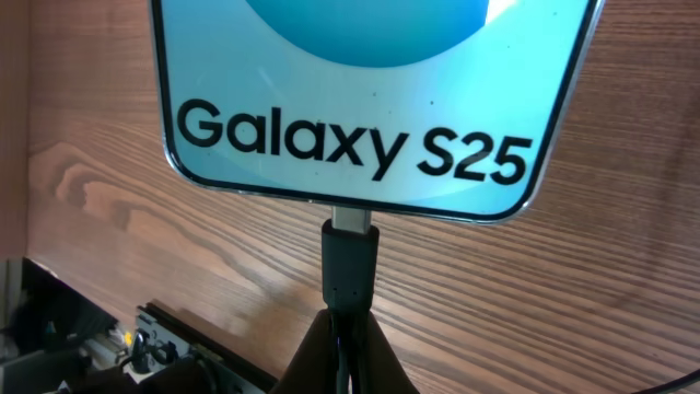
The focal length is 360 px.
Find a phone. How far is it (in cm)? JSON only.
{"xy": [368, 104], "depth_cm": 5.9}
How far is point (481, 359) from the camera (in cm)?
27.3
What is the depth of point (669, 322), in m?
0.217
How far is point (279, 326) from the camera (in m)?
0.372
